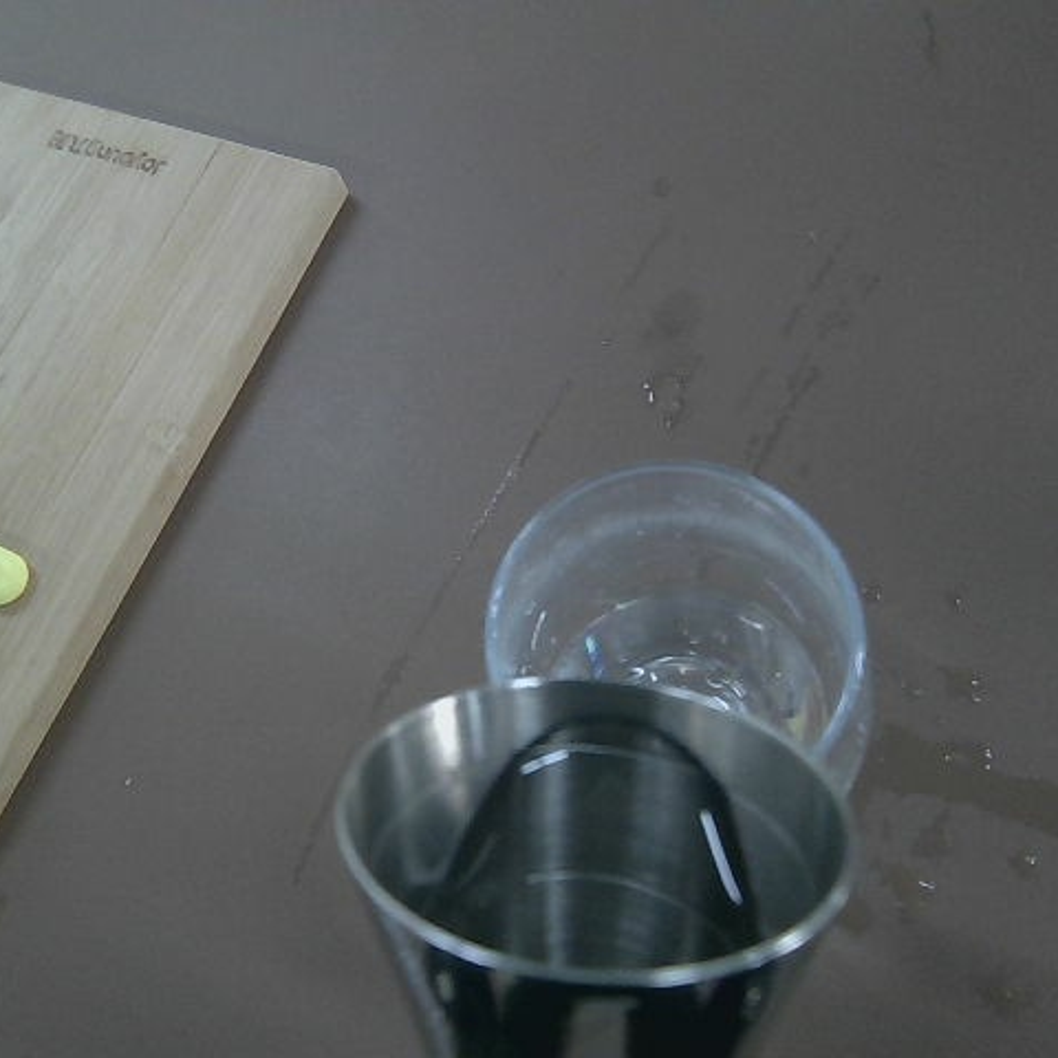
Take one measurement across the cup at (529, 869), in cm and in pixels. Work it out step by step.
Actual size ≈ 8.2 cm
Edges: (349, 869), (851, 869)
Size in the image = 851 − 349 = 502 px
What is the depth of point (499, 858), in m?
0.20
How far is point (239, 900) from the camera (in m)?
0.37
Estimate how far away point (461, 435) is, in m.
0.41
